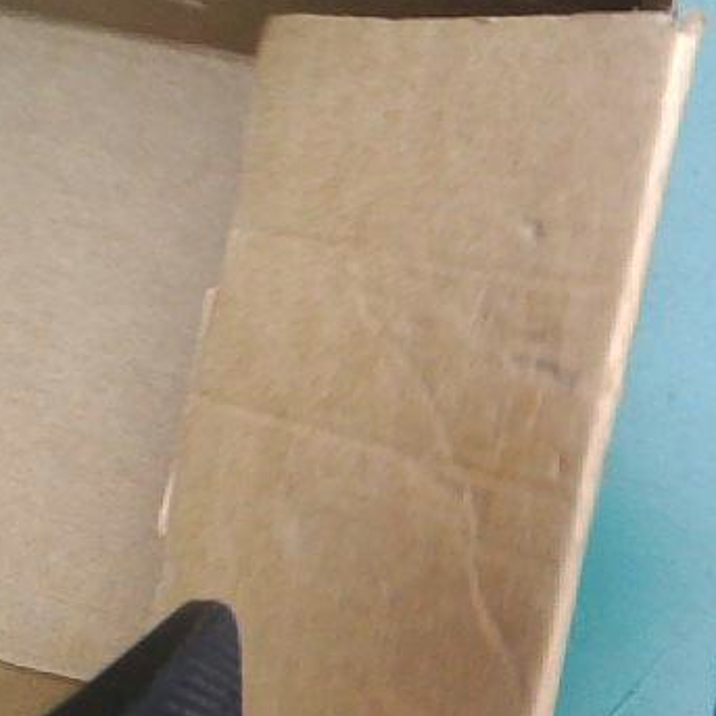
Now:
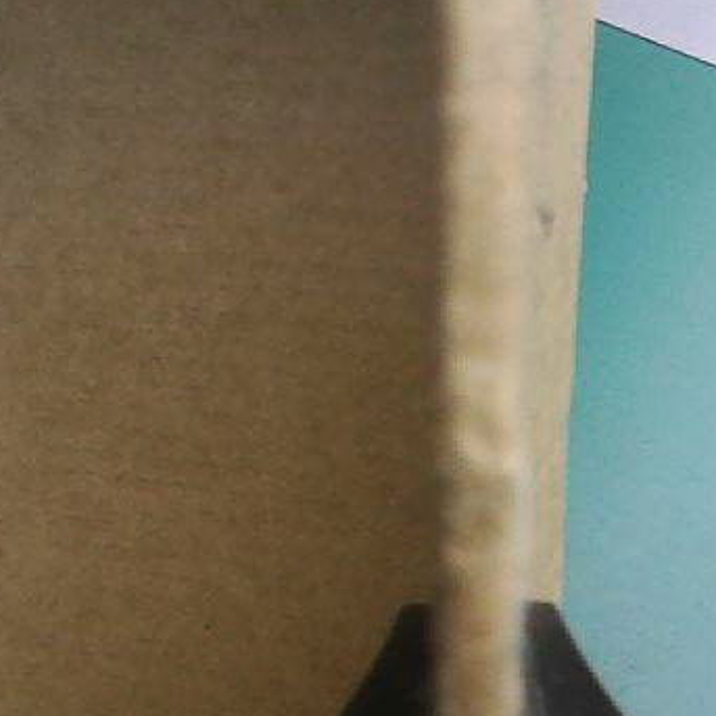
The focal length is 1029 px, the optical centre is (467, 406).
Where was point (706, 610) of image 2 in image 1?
out of view
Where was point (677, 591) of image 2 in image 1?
[684, 175]
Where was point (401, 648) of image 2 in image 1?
on the gripper
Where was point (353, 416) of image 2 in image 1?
out of view
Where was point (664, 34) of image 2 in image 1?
out of view
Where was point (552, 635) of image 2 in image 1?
on the gripper
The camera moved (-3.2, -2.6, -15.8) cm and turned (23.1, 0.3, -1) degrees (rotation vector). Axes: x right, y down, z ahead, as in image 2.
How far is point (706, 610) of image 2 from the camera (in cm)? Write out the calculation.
In image 1: out of view, so can't triangulate
Estimated depth ~ 44.4 cm
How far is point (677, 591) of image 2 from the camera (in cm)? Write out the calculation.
In image 1: (684, 175)
Lens distortion: small
Without the rotation = (684, 175) rotated by (-23.1, -0.3, 1) degrees = (677, 600)
Disparity in y = 600 - 591 = 9 px, too small to triangulate
Estimated depth ~ 44.9 cm
